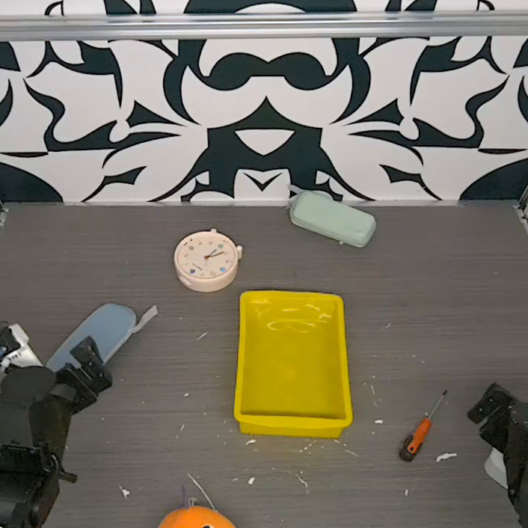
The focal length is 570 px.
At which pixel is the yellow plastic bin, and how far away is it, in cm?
(292, 368), 99.4 cm
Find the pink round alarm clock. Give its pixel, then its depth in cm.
(207, 261), 110.2 cm
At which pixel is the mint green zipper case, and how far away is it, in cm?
(353, 226), 117.4 cm
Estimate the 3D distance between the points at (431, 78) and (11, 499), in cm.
96.0
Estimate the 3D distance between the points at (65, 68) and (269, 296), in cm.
55.5
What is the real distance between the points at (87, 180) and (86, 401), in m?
0.63
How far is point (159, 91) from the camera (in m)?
1.08
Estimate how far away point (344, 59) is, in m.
1.02
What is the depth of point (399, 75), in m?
1.05
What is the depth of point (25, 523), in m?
0.55
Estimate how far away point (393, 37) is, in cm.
100.5
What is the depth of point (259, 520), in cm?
83.0
